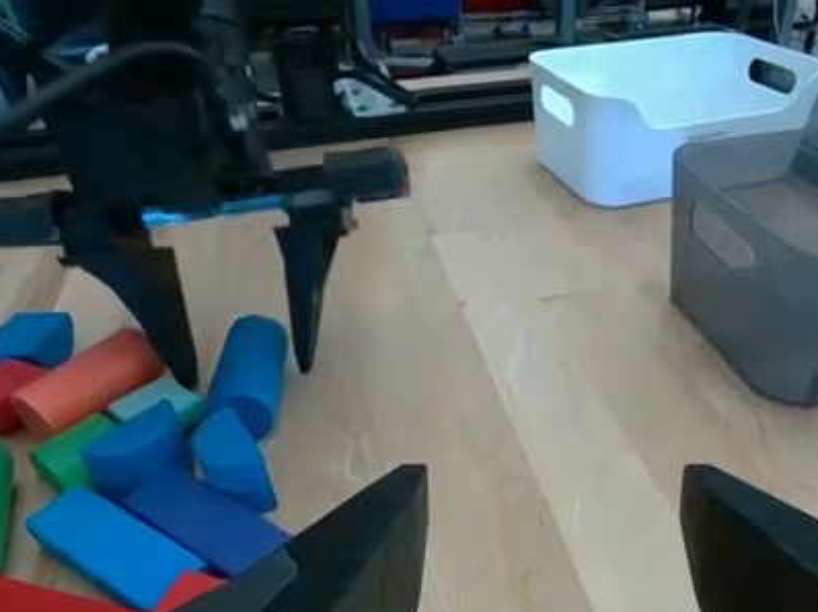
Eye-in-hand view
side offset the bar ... 12.1 cm left
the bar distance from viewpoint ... 30.2 cm
